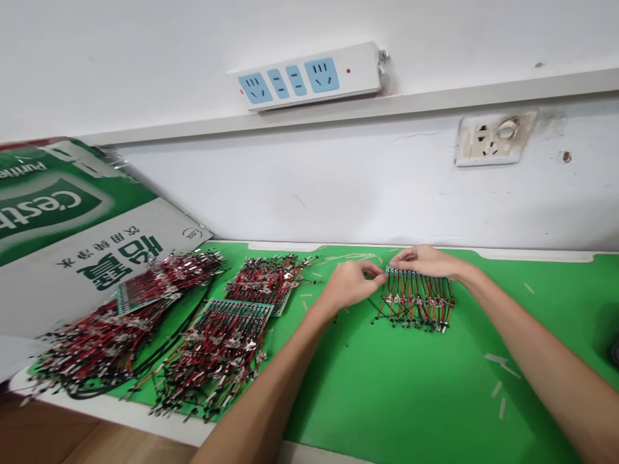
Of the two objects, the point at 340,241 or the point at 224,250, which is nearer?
the point at 340,241

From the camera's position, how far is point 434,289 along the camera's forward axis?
0.298m

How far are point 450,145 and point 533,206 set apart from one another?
209mm

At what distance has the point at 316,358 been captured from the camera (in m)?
0.306

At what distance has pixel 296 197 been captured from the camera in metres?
0.454

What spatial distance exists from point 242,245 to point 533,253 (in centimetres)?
67.8

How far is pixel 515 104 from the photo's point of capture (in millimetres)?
174

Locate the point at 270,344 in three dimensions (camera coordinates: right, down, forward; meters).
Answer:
(-0.055, 0.229, 0.350)

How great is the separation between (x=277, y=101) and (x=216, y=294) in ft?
1.460

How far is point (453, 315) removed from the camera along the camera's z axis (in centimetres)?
26.1

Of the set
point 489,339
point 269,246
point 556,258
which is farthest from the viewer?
point 269,246

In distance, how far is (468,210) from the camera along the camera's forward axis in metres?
0.312

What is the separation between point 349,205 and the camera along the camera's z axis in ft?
1.364

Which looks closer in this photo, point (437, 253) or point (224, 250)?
point (437, 253)

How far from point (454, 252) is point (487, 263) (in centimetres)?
6.5

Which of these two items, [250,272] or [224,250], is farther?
[224,250]

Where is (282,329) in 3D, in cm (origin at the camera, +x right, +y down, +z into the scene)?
(-4.0, 21.0, 36.6)

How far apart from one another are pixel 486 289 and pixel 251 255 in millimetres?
498

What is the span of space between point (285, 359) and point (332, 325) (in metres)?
0.097

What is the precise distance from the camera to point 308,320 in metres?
0.283

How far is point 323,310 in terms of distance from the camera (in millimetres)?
282

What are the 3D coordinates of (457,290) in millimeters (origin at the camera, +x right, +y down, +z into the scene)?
(243, 134, 290)

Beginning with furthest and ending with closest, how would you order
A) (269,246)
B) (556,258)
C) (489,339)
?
(269,246), (556,258), (489,339)
